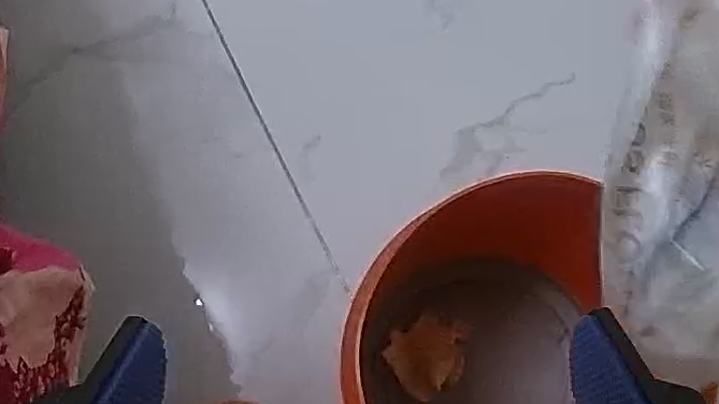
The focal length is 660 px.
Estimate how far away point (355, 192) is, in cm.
66.0
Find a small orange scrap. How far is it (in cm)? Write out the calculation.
Pixel: (428, 357)
Opposite edges: (396, 375), (470, 328)
Span in pixels = sqrt((470 - 396)**2 + (375 - 328)**2) = 88 px
Real span ~ 7.5 cm
Depth = focal length * real span / span in pixels = 660 * 7.5 / 88 = 56.2 cm
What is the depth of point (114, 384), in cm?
9.3
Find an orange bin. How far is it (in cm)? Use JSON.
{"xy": [535, 221], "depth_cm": 44.9}
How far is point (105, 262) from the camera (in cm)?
63.6
